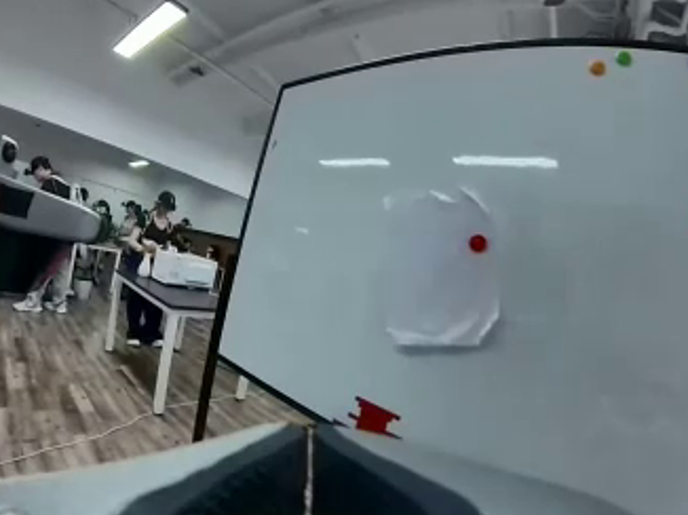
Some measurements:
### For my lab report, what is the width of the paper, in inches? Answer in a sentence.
I'd estimate 9.2 in.

